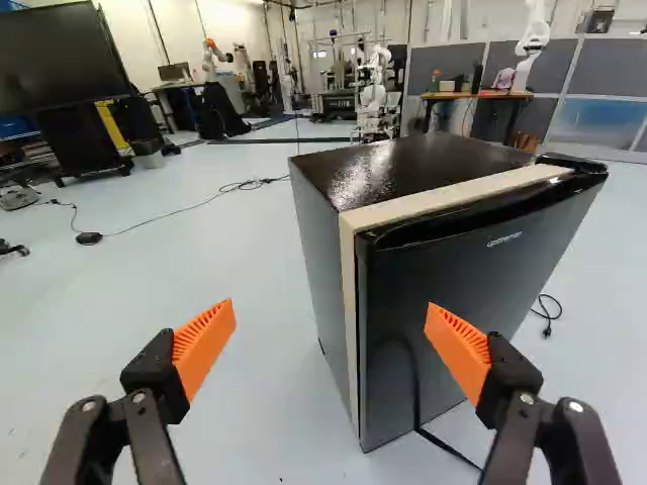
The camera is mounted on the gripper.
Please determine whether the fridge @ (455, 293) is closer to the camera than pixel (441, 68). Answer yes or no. Yes.
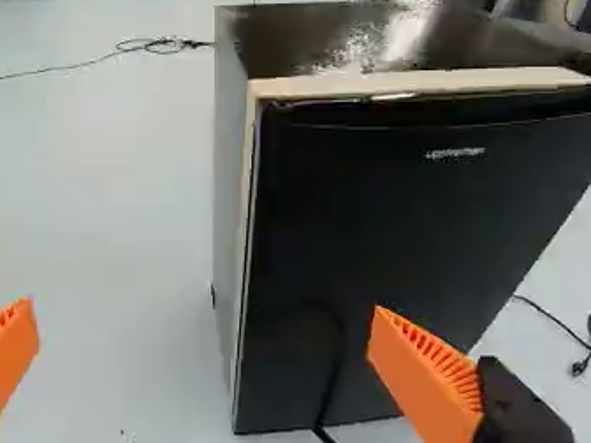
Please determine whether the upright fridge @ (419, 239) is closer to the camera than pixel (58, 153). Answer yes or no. Yes.
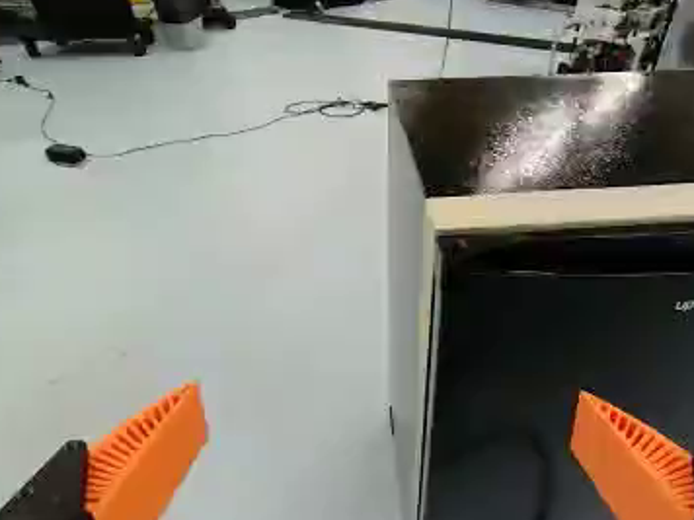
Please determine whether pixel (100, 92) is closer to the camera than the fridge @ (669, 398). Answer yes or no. No.
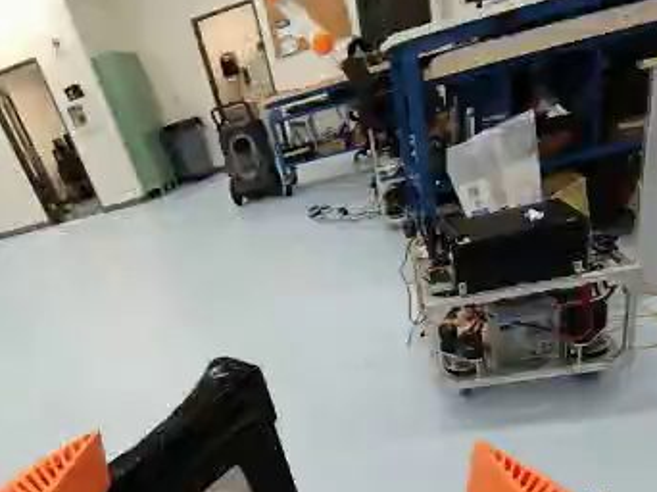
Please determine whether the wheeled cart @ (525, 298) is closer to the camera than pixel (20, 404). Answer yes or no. Yes.
